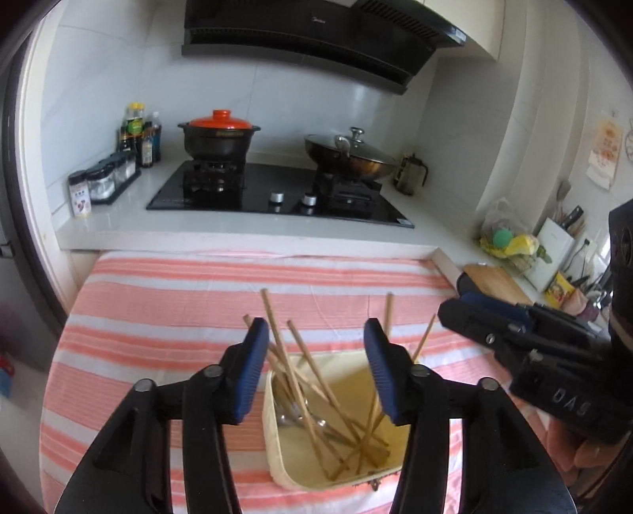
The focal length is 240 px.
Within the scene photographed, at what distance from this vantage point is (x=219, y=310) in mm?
383

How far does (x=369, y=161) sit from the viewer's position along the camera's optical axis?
641mm

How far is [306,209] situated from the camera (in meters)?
0.629

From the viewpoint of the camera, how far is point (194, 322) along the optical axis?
13.71 inches

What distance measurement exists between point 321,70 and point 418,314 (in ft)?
3.085

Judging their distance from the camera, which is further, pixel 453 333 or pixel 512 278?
pixel 512 278

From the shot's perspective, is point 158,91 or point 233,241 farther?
point 158,91

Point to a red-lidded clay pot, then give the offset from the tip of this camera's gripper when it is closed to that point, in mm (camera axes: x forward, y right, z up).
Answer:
(220, 137), offset (424, -250, 366)

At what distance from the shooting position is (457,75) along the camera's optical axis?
0.683 metres

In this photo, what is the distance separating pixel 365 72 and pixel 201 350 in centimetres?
101.3

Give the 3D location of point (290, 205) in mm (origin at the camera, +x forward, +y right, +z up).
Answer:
(633, -63, 148)

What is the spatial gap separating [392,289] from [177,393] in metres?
0.518

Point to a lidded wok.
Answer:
[350,154]

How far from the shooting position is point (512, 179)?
0.678 meters

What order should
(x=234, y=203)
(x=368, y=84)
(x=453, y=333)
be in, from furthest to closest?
(x=368, y=84)
(x=234, y=203)
(x=453, y=333)

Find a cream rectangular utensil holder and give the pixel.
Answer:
(277, 447)

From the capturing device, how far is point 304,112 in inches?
33.89

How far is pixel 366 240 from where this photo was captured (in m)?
0.582

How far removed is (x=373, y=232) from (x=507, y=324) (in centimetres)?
53.8

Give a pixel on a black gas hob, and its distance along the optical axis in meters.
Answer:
(277, 194), 0.601 meters

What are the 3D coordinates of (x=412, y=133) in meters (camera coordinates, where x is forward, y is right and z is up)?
(1.004, 0.475, 0.623)
